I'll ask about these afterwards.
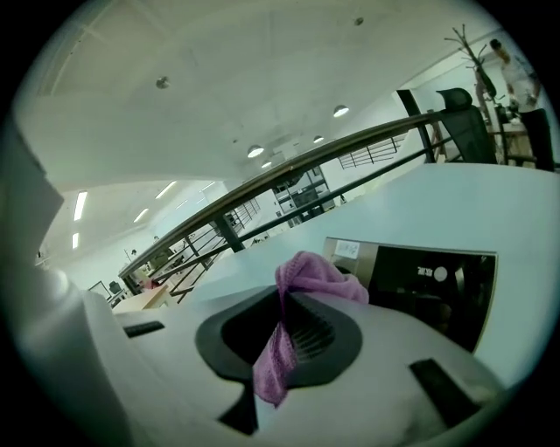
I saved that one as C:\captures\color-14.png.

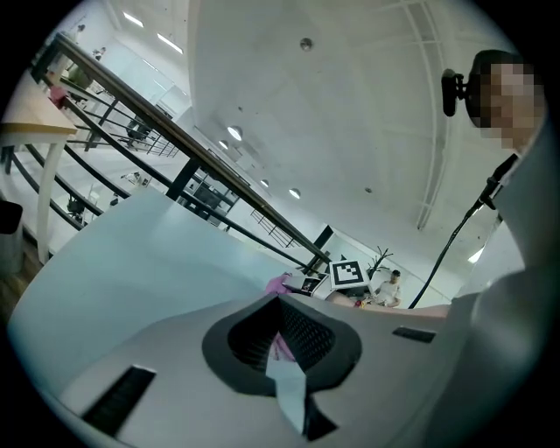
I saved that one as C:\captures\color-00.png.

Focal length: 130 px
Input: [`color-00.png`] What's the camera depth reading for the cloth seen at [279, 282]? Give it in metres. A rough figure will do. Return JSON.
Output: {"answer_m": 0.3}
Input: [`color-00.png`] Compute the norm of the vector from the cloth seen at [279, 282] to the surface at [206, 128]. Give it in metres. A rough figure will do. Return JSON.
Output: {"answer_m": 6.5}
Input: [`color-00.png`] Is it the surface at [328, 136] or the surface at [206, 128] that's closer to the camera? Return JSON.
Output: {"answer": "surface at [328, 136]"}
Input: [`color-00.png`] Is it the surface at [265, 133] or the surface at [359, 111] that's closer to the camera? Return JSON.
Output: {"answer": "surface at [359, 111]"}
